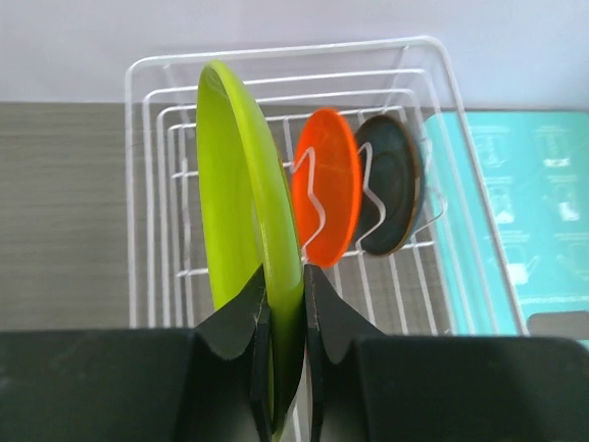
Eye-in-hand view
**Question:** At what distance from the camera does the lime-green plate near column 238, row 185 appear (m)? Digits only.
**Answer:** 0.200

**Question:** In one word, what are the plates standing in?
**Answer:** Rack

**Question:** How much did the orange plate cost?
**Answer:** Can't tell from the photo.

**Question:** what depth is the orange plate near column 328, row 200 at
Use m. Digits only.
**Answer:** 0.361

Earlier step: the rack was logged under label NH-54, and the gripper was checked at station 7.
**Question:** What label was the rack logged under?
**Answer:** NH-54

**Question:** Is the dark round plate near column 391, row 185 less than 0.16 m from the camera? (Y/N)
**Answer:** N

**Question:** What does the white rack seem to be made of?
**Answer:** It looks like coated metal wire.

